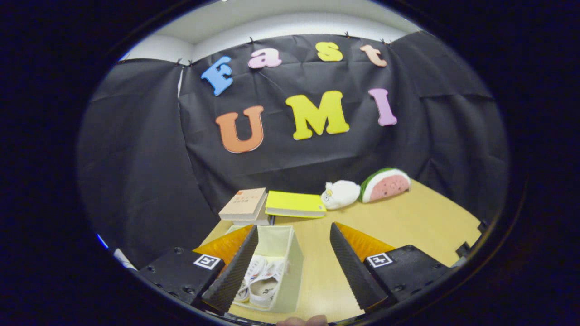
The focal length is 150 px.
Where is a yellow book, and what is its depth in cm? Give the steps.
Position in the image: (294, 204)
Opposite edges: (266, 202), (325, 207)
Size in the image = √((325 - 266)² + (207 - 202)²) = 59 px
Physical size ≈ 26.2 cm
Depth = focal length · physical size / size in the image = 150 · 26.2 / 59 = 66.6 cm
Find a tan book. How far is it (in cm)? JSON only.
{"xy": [244, 203], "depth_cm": 62.3}
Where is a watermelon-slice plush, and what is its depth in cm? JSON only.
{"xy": [386, 184], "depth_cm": 59.9}
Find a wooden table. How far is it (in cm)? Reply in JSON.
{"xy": [408, 222], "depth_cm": 38.8}
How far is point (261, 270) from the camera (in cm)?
32.9
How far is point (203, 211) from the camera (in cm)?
89.4
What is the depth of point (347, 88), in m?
0.774
